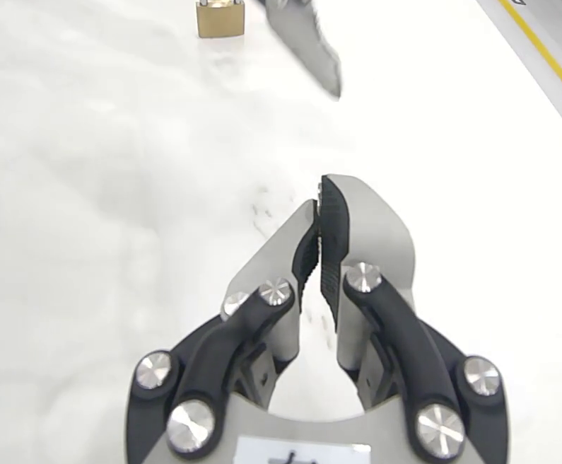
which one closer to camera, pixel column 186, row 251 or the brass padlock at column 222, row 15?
pixel column 186, row 251
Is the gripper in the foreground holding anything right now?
No, its jaws are closed together with nothing visible between them.
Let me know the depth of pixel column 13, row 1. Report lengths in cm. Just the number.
31.2
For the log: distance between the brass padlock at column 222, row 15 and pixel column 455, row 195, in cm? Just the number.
27.5
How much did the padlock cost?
The photo can't tell me its price.
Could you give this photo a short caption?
A robot gripper points across a pale surface, with a second metal tip and a brass padlock near the top edge.
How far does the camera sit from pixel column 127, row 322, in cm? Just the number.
20.9
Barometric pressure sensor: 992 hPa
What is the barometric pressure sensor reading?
992 hPa
